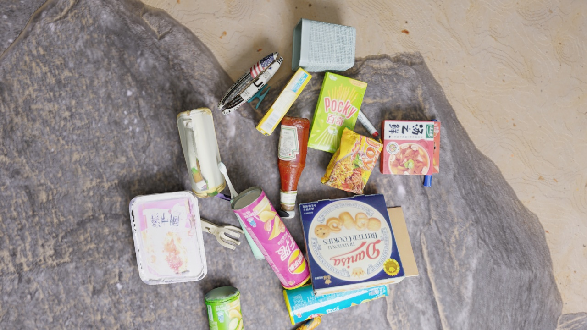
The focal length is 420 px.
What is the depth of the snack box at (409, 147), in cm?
88.1
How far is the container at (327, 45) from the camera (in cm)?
83.3
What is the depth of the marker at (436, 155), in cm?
91.1
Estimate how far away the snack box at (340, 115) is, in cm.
86.1
